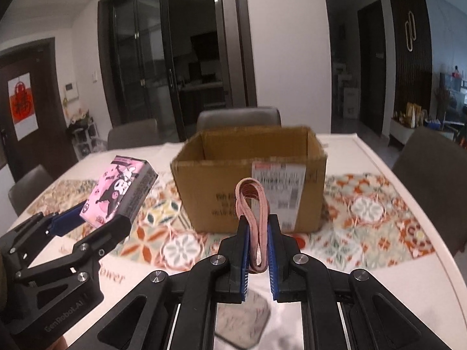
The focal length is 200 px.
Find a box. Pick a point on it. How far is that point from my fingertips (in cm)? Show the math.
Where the fingertips would meet: at (258, 223), depth ≈ 12.9 cm
Box: at (196, 176), depth ≈ 28.7 cm
Ahead = object depth - fingertip depth = 28.7 - 12.9 = 15.8 cm
Right of the fingertips ≈ -9.2 cm
Down from the fingertips ≈ -2.4 cm
Distance = √(ahead² + right² + down²) = √(15.8² + (-9.2)² + (-2.4)²) = 18.4 cm
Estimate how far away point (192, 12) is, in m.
2.69
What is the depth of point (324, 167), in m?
0.27
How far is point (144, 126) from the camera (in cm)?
85.9
